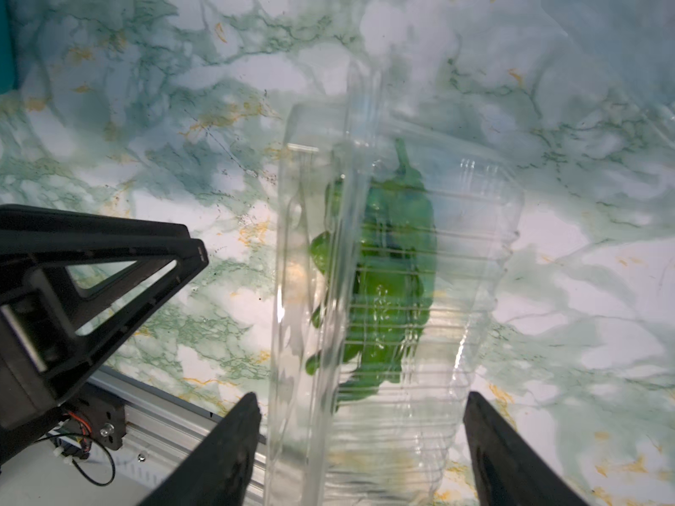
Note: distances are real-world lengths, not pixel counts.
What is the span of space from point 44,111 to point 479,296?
1.241 feet

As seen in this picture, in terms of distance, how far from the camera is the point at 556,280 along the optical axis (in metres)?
0.17

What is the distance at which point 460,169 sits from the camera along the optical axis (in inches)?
6.82

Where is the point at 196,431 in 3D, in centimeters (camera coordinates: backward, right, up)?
(-31.1, -14.9, -17.6)

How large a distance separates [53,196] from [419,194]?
327 mm

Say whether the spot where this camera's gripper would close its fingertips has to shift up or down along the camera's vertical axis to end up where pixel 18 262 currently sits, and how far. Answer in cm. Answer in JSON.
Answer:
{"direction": "up", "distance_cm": 4.6}

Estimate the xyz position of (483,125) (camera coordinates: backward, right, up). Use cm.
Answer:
(-16.4, 8.8, 7.1)

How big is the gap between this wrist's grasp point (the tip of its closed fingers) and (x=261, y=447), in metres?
0.24

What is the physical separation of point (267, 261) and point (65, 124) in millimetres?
206

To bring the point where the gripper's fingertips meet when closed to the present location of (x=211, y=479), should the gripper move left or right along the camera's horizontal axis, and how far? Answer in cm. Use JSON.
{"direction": "left", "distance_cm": 3.5}

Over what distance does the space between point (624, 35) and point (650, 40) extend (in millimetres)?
13

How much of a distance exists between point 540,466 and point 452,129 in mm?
159

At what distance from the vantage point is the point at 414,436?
0.23 meters

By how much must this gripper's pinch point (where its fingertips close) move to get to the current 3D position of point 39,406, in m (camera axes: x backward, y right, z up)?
(-0.021, -0.121, -0.007)

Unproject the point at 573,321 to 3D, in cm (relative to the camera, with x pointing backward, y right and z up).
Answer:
(-17.7, 15.4, -4.1)

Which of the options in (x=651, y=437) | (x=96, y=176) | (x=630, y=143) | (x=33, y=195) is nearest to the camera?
(x=630, y=143)

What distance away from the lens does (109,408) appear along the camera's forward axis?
34.1 centimetres

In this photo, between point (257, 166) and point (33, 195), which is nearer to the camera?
point (257, 166)

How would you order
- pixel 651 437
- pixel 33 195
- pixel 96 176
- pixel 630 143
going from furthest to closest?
pixel 33 195 > pixel 96 176 > pixel 651 437 > pixel 630 143

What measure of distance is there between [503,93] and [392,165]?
72 millimetres

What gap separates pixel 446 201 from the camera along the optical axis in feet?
0.59

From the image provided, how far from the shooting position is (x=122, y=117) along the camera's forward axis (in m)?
0.23

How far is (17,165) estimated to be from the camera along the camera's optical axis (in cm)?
27.6

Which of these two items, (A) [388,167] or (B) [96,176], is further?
(B) [96,176]

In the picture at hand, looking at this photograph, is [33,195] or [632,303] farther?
[33,195]

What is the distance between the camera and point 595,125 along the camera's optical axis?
0.15 metres

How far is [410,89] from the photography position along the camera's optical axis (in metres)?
0.17
